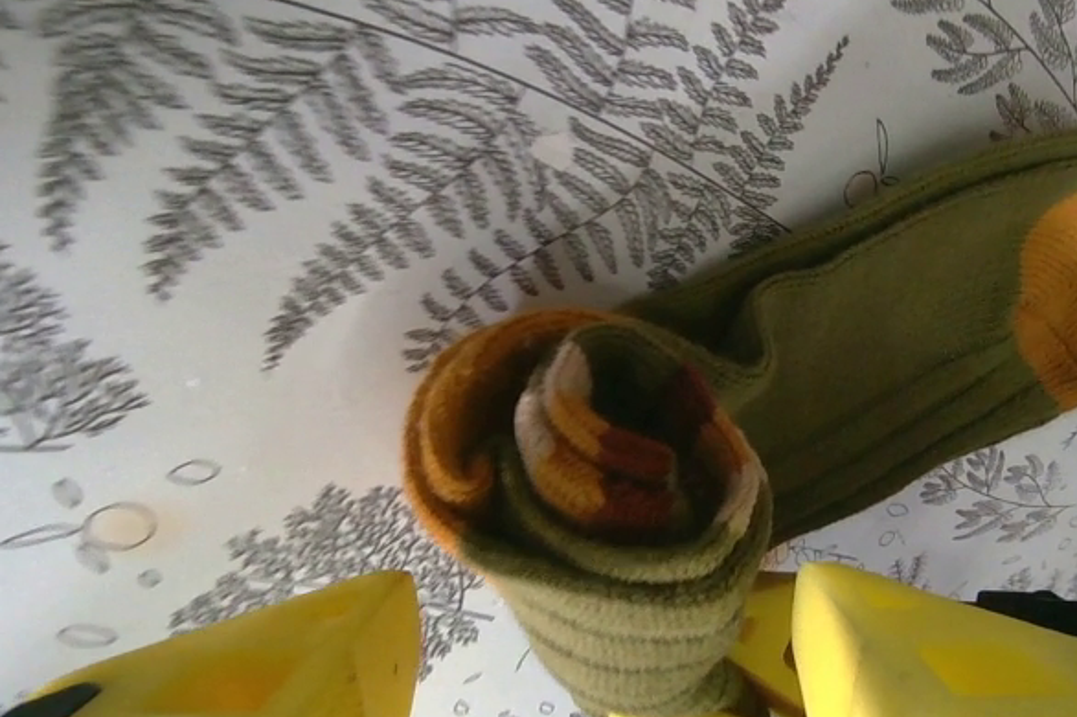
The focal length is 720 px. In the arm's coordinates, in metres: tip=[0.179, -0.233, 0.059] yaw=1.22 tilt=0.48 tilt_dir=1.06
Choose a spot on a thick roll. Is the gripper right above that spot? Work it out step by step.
Thick roll: at (589, 488)
Spot straight below the gripper: (608, 603)
Gap right in the image ≈ 0.000 m
Gap up in the image ≈ 0.014 m
Image right, in the arm's axes = (cos(yaw), sin(yaw)) = (cos(1.22), sin(1.22)) = (0.344, 0.939)
Image up, in the arm's axes = (-sin(yaw), cos(yaw)) = (-0.939, 0.344)
Move = gap right · image right + gap up · image up = 0.000 · (0.344, 0.939) + 0.014 · (-0.939, 0.344) = (-0.013, 0.005) m
Target = tip + move = (0.179, -0.233) + (-0.013, 0.005) = (0.166, -0.228) m
Distance to move = √((-0.013)² + 0.005²) = 0.014 m
Lined up (within 0.02 m)? 0.014 < 0.02, so yes
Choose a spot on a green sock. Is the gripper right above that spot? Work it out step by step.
Green sock: at (883, 341)
Spot straight below the gripper: (608, 603)
Gap right in the image ≈ 0.085 m
Gap up in the image ≈ -0.002 m
Image right, in the arm's axes = (cos(yaw), sin(yaw)) = (cos(1.22), sin(1.22)) = (0.344, 0.939)
Image up, in the arm's axes = (-sin(yaw), cos(yaw)) = (-0.939, 0.344)
Move = gap right · image right + gap up · image up = 0.085 · (0.344, 0.939) + (-0.002) · (-0.939, 0.344) = (0.031, 0.079) m
Target = tip + move = (0.179, -0.233) + (0.031, 0.079) = (0.210, -0.154) m
Distance to move = √(0.031² + 0.079²) = 0.085 m
Lined up (within 0.02 m)? 0.085 ≥ 0.02, so no
